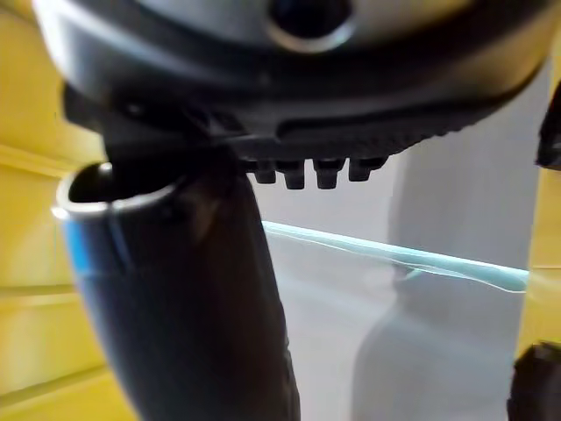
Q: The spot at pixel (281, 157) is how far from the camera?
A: roughly 8.5 cm
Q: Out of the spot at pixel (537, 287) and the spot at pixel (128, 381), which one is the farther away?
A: the spot at pixel (537, 287)
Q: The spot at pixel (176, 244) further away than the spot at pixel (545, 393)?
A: no
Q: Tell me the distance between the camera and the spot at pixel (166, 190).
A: roughly 4.6 cm
